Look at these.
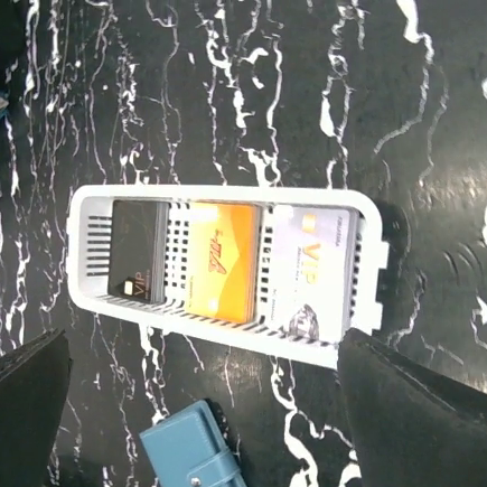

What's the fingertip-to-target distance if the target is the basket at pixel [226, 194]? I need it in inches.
roughly 7.8 inches

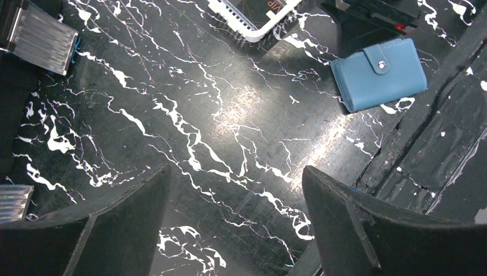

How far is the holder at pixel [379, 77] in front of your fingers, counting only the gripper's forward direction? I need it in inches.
roughly 7.4 inches

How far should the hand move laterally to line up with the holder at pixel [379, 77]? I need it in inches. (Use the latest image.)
right 7.4 inches

